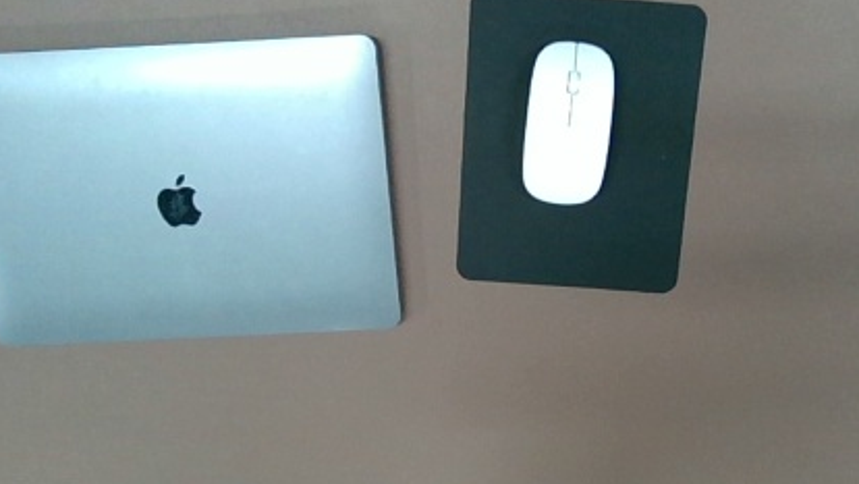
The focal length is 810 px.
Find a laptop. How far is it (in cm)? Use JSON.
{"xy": [181, 190], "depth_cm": 57.4}
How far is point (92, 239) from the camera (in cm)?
58.2
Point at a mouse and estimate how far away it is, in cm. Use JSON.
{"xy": [569, 111], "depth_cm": 55.0}
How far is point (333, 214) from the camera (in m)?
0.58
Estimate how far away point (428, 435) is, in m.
0.63
